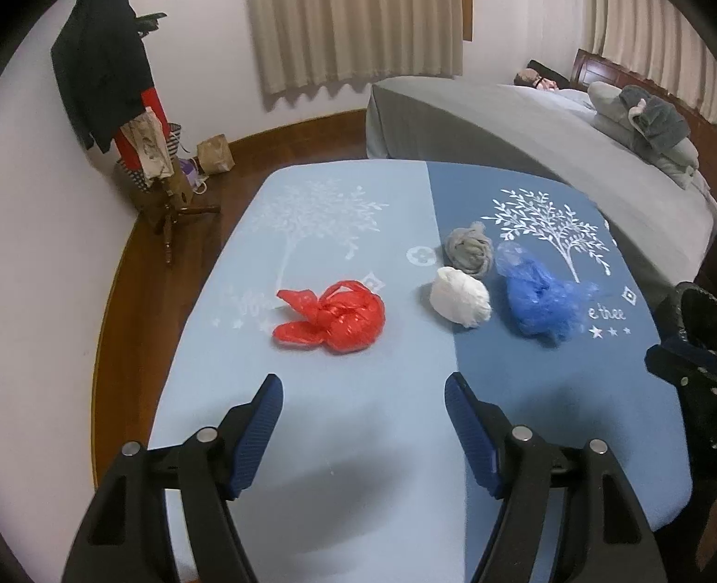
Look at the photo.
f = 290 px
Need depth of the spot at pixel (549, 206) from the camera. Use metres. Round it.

0.36 metres

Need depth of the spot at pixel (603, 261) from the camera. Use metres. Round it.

0.29 metres

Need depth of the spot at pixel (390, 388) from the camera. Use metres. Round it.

0.22 metres

